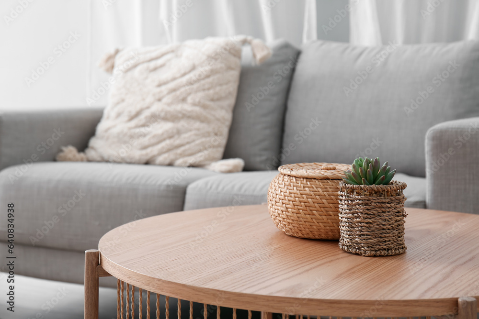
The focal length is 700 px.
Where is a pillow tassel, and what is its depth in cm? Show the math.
Location: (71, 155)
Edges: (58, 153), (86, 156)
Apparent span = sqrt((86 - 58)**2 + (156 - 153)**2) = 28 px
Real span ~ 8.9 cm
Distance = focal length * real span / apparent span = 700 * 8.9 / 28 = 222.5 cm
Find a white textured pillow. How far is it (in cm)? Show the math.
Location: (170, 104)
Edges: (57, 159), (268, 49)
Apparent span = sqrt((268 - 57)**2 + (159 - 49)**2) = 238 px
Real span ~ 74.6 cm
Distance = focal length * real span / apparent span = 700 * 74.6 / 238 = 219.4 cm
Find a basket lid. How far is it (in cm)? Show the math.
Location: (315, 170)
Edges: (278, 169), (350, 168)
Apparent span = sqrt((350 - 278)**2 + (169 - 168)**2) = 72 px
Real span ~ 14.0 cm
Distance = focal length * real span / apparent span = 700 * 14.0 / 72 = 136.1 cm
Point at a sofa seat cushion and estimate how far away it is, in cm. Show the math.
Location: (258, 189)
Edges: (188, 191), (425, 189)
Apparent span = sqrt((425 - 188)**2 + (191 - 189)**2) = 237 px
Real span ~ 62.3 cm
Distance = focal length * real span / apparent span = 700 * 62.3 / 237 = 184.0 cm
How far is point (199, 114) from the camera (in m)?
2.161
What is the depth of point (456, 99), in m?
2.009
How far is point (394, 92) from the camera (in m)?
2.083
